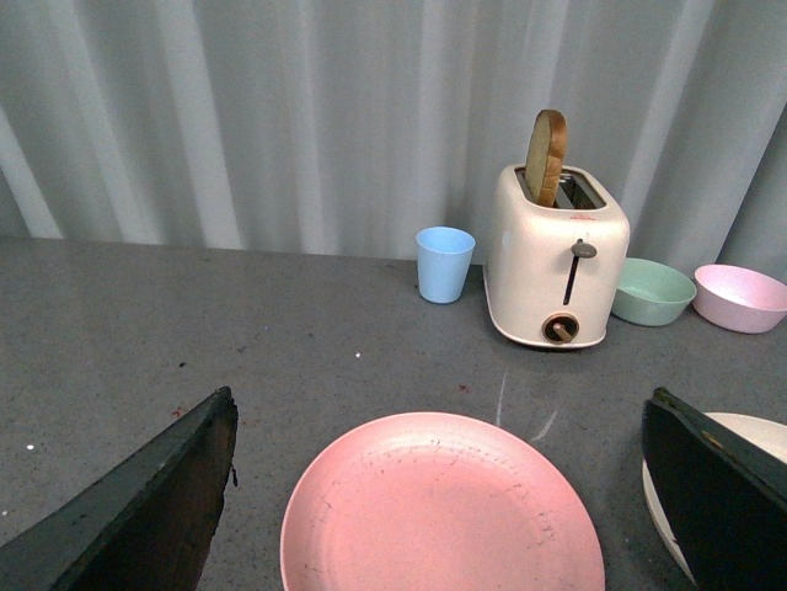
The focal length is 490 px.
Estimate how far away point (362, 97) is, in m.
0.67
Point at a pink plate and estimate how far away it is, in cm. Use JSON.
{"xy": [419, 501], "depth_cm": 40.0}
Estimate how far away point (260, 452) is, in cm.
44.3
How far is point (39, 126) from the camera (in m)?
0.72
